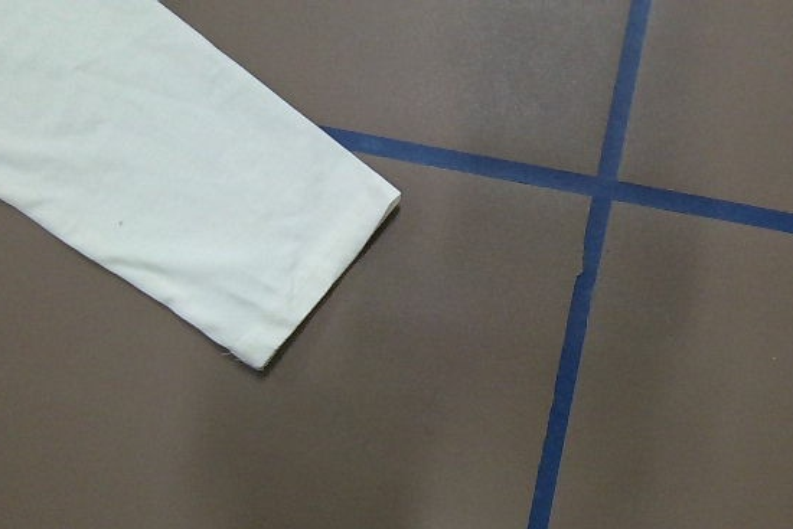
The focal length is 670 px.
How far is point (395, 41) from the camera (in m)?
0.35
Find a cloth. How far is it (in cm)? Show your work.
Location: (133, 140)
Endpoints: (78, 248), (225, 56)
Span in pixels = sqrt((225 - 78)**2 + (248 - 56)**2) = 242 px
Physical span ~ 12.6 cm
Depth = focal length * physical span / span in pixels = 670 * 12.6 / 242 = 34.9 cm
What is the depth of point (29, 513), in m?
0.35
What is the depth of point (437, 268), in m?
0.34
